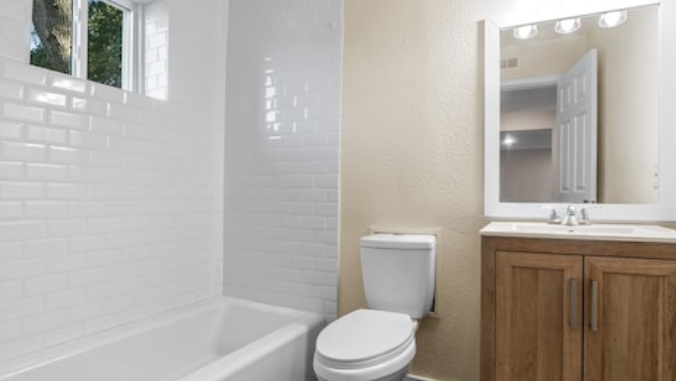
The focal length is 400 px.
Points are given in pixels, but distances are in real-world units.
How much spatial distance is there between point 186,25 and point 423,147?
158 cm

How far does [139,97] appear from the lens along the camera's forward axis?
2157mm

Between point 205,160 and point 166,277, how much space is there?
0.74 metres

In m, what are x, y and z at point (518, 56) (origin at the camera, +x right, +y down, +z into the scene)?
(0.86, -0.63, 1.86)

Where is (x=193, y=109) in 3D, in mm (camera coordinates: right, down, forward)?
(-868, -492, 2482)

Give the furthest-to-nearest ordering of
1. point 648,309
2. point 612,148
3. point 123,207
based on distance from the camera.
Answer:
point 123,207 → point 612,148 → point 648,309

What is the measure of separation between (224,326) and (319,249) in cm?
75

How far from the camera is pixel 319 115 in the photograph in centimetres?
235

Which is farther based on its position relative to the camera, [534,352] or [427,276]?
[427,276]

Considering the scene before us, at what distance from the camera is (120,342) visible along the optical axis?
6.33ft

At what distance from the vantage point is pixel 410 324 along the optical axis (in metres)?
1.66

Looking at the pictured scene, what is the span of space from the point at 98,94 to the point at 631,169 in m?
2.44

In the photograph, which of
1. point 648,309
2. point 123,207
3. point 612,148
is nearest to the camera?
point 648,309

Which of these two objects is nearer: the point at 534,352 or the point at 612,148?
the point at 534,352

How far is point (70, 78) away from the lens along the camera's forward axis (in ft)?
6.02

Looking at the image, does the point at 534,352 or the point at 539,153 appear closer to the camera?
the point at 534,352

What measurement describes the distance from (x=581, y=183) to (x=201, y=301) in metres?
2.20

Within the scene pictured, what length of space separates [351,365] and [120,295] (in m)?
1.32

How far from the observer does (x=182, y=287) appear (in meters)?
2.40

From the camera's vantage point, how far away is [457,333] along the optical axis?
1.98 metres

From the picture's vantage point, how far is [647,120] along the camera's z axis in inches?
64.6

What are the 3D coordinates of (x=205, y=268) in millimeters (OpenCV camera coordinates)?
(-825, 492, 2567)

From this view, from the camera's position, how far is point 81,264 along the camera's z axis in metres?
1.90
